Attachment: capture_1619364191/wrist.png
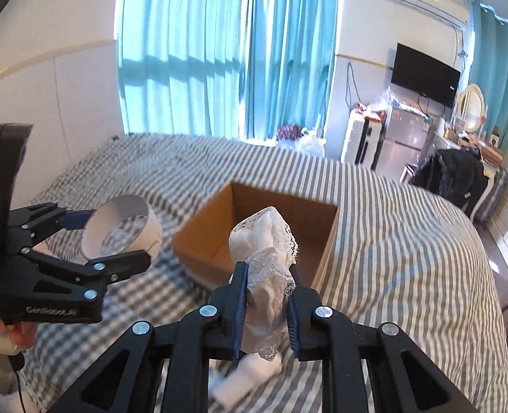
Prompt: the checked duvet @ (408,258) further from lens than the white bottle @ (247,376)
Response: Yep.

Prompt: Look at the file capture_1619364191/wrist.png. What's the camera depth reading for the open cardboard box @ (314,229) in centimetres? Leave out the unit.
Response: 41.2

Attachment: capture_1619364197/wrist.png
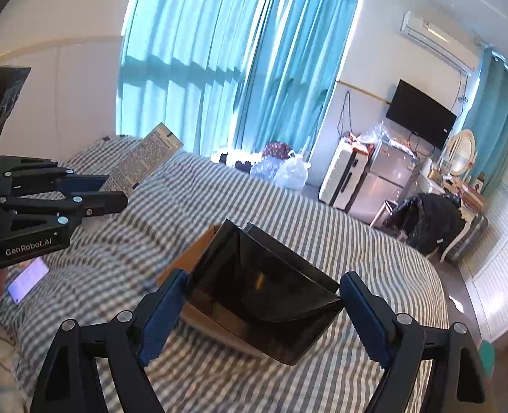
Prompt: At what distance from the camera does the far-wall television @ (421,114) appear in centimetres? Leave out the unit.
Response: 154.1

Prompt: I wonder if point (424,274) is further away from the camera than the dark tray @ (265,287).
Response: Yep.

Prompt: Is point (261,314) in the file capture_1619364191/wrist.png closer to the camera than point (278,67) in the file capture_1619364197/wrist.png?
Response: Yep.

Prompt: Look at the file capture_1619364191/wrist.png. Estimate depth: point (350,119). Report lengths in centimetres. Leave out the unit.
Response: 176.3

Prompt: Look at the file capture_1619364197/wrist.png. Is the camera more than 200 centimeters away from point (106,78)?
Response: Nope.

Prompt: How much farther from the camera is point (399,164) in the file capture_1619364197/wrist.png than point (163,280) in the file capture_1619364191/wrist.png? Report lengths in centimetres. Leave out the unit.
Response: 129.0

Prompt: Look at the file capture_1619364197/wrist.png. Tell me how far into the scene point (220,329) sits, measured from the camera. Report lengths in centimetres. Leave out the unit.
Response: 30.8

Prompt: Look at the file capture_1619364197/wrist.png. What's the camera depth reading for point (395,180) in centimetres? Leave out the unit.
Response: 171.0

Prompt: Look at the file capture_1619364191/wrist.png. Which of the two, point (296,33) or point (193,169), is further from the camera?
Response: point (296,33)

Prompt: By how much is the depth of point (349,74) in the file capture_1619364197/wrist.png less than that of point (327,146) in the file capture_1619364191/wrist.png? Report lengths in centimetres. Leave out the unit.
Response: 49.9

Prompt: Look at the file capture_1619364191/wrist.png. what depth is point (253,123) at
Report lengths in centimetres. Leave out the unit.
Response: 242.6

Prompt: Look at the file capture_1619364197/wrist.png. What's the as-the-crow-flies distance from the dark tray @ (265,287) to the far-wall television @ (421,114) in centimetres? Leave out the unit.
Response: 234.4

